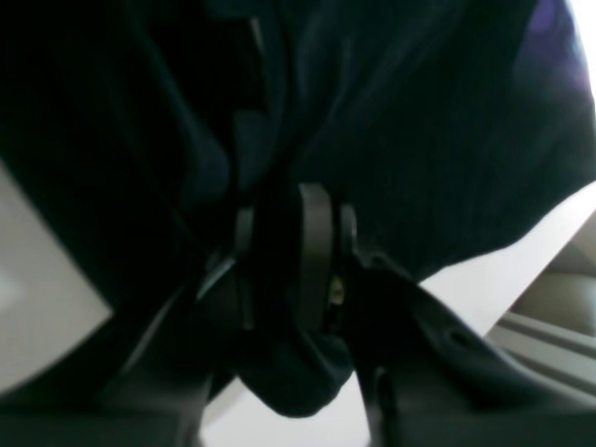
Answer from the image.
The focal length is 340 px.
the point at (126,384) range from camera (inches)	2.0
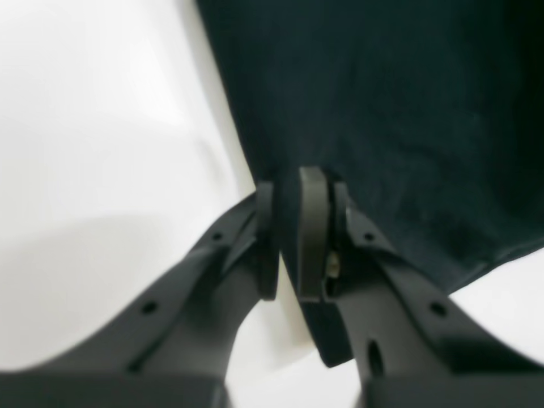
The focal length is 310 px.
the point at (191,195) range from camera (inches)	6.2
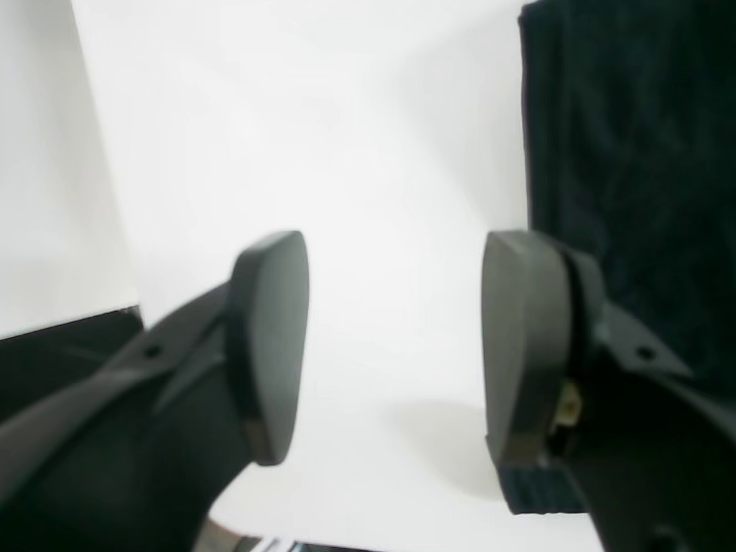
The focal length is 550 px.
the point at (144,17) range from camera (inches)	13.0
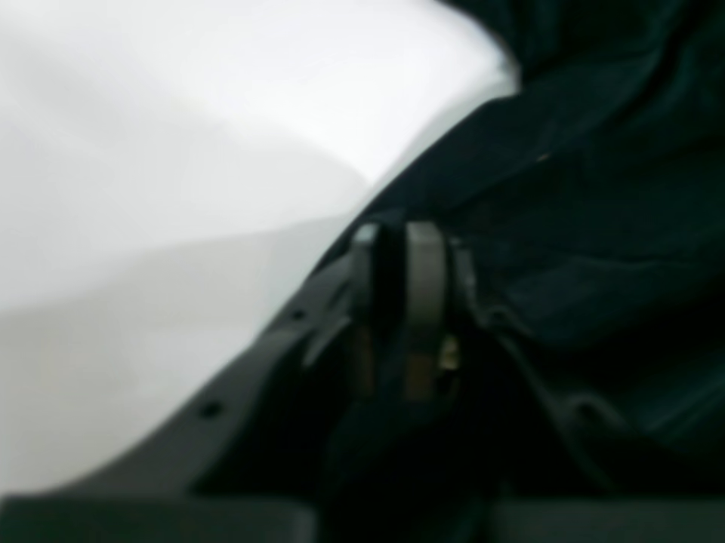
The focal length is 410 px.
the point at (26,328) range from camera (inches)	5.1
